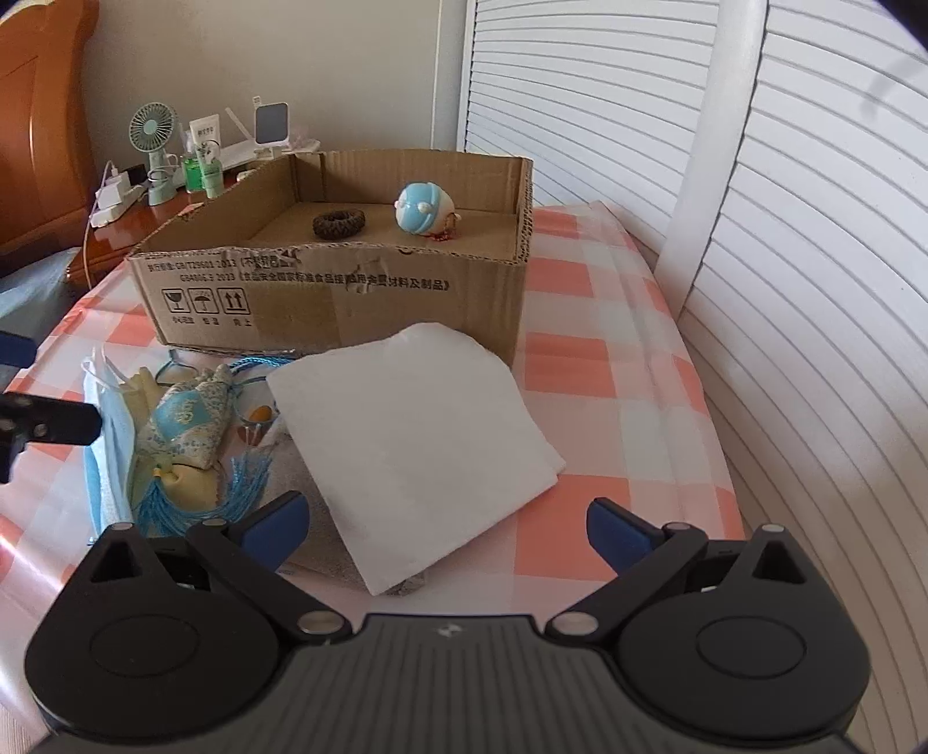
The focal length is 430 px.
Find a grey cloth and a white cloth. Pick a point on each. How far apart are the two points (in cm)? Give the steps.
Grey cloth: pixel (323, 553), depth ≈ 16.4 cm
White cloth: pixel (417, 438), depth ≈ 18.1 cm
Difference in the image plane ≈ 6.0 cm
Depth difference = 18.1 - 16.4 = 1.7 cm
Straight-line distance = √(difference in the image plane² + depth difference²) = √(6.0² + 1.7²) = 6.2 cm
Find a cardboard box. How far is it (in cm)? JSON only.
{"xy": [236, 276], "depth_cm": 21.6}
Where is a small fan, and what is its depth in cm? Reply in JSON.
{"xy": [152, 121], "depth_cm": 54.6}
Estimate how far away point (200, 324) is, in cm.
24.5
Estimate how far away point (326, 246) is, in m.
0.198
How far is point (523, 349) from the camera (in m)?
0.275
